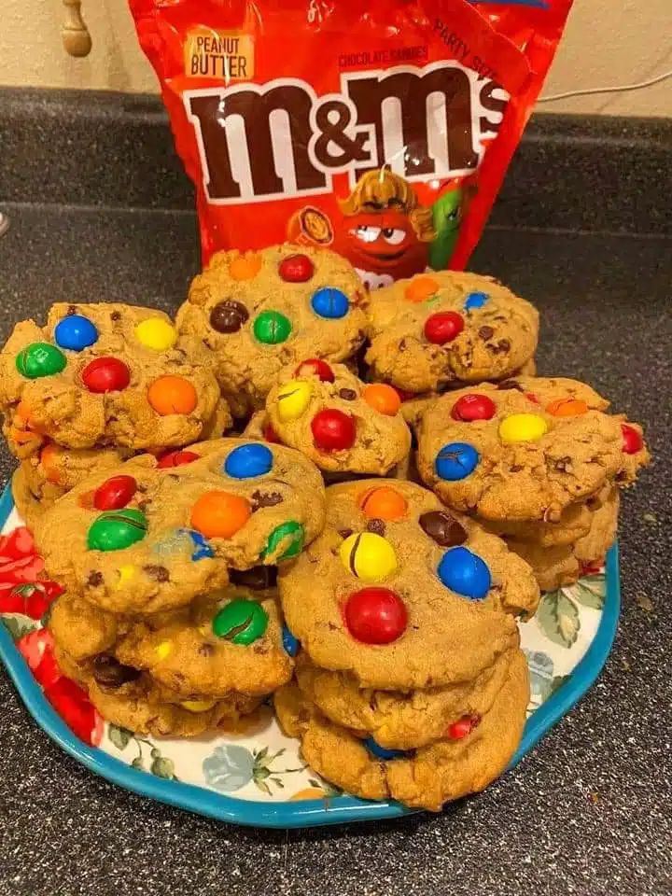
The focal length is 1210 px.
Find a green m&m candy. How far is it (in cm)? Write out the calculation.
Pixel: (117, 530)
Edge pixels: (87, 540), (146, 520)
Size in pixels = √((146 - 87)² + (540 - 520)²) = 62 px
Real size ≈ 1.6 cm
Distance = focal length × real size / size in pixels = 1210 × 1.6 / 62 = 31.2 cm
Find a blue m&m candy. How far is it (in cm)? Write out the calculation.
Pixel: (465, 573)
Edge pixels: (443, 554), (486, 593)
Size in pixels = √((486 - 443)² + (593 - 554)²) = 58 px
Real size ≈ 1.5 cm
Distance = focal length × real size / size in pixels = 1210 × 1.5 / 58 = 31.3 cm
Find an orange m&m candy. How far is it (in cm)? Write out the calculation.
Pixel: (219, 514)
Edge pixels: (191, 519), (251, 510)
Size in pixels = √((251 - 191)² + (519 - 510)²) = 61 px
Real size ≈ 1.6 cm
Distance = focal length × real size / size in pixels = 1210 × 1.6 / 61 = 31.7 cm
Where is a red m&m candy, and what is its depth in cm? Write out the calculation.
Pixel: (375, 615)
Edge pixels: (344, 608), (407, 623)
Size in pixels = √((407 - 344)² + (623 - 608)²) = 65 px
Real size ≈ 1.7 cm
Distance = focal length × real size / size in pixels = 1210 × 1.7 / 65 = 31.6 cm
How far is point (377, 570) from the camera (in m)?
0.322
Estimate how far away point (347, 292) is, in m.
0.398
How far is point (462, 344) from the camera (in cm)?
38.3
